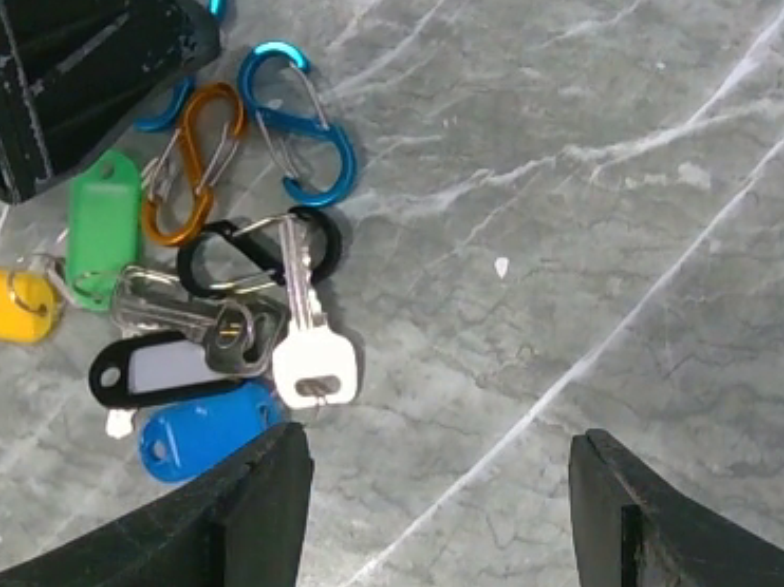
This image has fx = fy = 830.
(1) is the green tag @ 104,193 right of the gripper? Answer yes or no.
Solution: No.
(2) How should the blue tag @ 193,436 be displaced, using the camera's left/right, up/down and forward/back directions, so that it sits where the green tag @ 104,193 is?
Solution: Left: 3.1 cm; up: 7.2 cm; forward: 1.2 cm.
